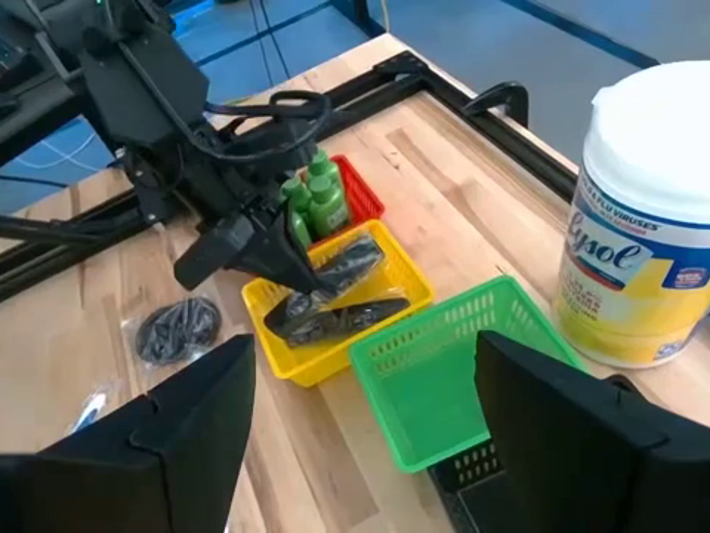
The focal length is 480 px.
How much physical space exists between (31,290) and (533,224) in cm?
62.7

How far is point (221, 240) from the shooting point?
0.295 meters

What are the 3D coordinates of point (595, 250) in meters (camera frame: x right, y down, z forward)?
(0.156, -0.010, 0.321)

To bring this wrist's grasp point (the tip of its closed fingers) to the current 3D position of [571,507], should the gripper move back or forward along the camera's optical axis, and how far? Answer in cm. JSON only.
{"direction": "back", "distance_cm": 3.6}

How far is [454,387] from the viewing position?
419 millimetres

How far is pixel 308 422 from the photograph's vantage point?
42.6 centimetres

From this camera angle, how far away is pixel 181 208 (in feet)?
2.091

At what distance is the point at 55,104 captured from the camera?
2.636 feet

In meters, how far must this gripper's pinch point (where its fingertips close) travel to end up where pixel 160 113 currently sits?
0.223

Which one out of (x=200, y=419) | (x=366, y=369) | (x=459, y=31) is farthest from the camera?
(x=459, y=31)

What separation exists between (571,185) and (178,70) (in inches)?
16.11

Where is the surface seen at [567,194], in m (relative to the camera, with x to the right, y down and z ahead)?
(0.223, -0.076, 0.517)

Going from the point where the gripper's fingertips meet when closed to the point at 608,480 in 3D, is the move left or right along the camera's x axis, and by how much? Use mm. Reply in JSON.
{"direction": "right", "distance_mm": 30}

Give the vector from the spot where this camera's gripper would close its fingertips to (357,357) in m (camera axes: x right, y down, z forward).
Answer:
(-0.003, 0.056, 0.288)

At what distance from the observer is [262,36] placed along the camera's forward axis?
2.773 metres

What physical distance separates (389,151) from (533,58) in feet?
6.182

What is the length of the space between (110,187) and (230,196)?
460 mm

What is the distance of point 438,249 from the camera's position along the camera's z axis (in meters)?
0.517

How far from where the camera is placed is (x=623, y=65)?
2025mm

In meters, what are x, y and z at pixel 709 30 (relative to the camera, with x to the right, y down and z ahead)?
(1.457, -0.974, 2.049)

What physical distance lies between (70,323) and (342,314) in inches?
13.51

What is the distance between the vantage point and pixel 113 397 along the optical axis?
48.3 centimetres

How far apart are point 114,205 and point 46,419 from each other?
29.9 cm

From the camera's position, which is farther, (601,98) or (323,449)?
(323,449)

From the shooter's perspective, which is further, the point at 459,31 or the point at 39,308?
the point at 459,31

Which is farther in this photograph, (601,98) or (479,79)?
(479,79)

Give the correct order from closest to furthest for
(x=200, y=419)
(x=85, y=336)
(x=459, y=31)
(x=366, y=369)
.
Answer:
1. (x=200, y=419)
2. (x=366, y=369)
3. (x=85, y=336)
4. (x=459, y=31)
